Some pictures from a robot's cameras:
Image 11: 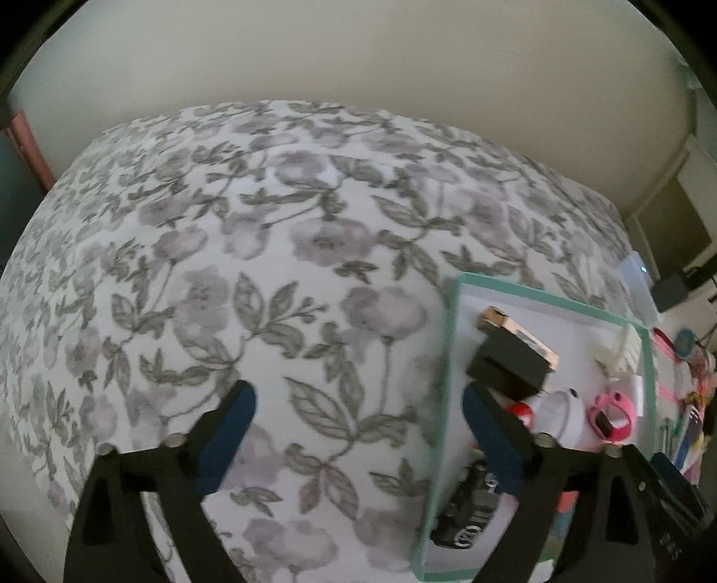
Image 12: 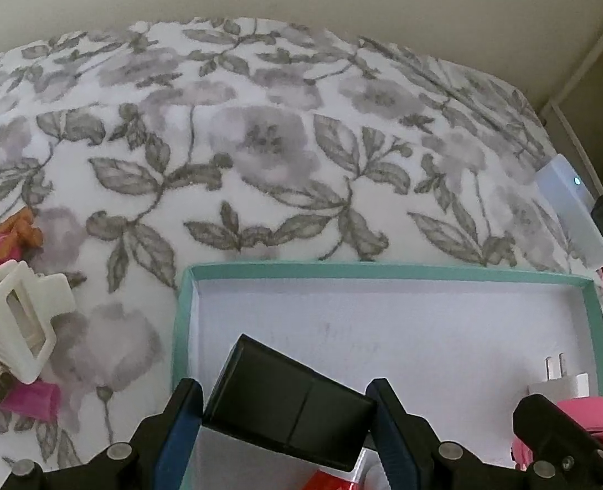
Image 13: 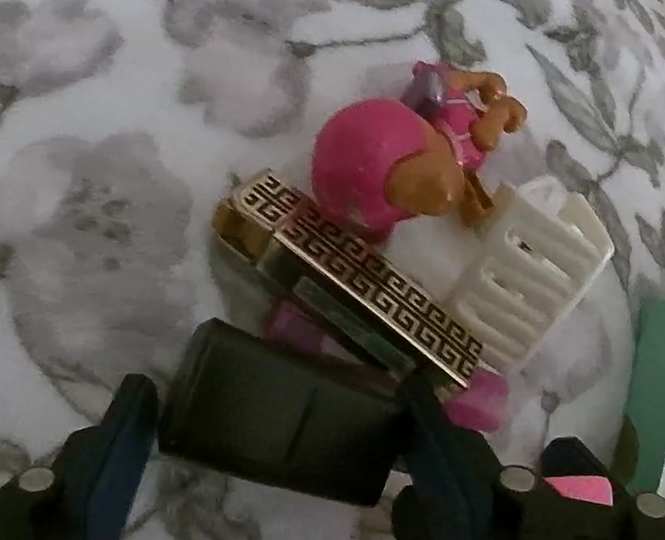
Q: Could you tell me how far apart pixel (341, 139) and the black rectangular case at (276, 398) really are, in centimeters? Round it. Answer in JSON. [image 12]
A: {"result_cm": 18}
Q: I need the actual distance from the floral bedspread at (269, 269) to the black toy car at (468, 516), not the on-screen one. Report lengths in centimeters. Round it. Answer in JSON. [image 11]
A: {"result_cm": 24}
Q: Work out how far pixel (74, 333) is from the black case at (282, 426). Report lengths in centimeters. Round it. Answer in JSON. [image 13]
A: {"result_cm": 7}
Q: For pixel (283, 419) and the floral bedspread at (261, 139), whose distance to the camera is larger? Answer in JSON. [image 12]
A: {"result": "floral bedspread at (261, 139)"}
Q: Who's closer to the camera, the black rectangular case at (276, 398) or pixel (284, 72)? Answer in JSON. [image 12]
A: {"result": "black rectangular case at (276, 398)"}
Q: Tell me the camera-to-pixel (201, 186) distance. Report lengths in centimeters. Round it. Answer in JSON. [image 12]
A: {"result_cm": 20}
